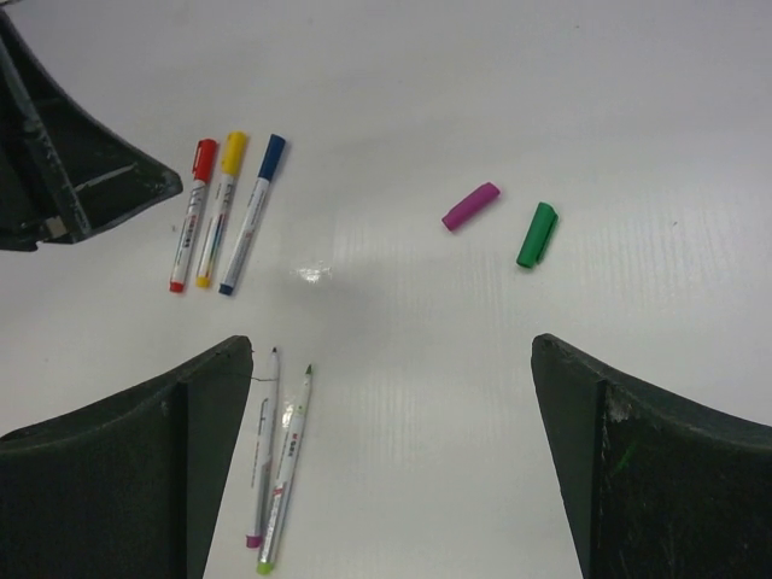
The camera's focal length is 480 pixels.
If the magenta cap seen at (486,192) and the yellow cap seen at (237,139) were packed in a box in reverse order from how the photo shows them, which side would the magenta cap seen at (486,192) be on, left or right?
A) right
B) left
B)
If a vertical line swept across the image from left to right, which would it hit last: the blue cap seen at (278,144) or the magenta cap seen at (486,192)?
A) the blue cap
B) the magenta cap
B)
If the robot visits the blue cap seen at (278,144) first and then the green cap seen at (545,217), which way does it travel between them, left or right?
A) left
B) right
B)
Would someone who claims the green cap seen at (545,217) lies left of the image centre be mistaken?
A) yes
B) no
A)
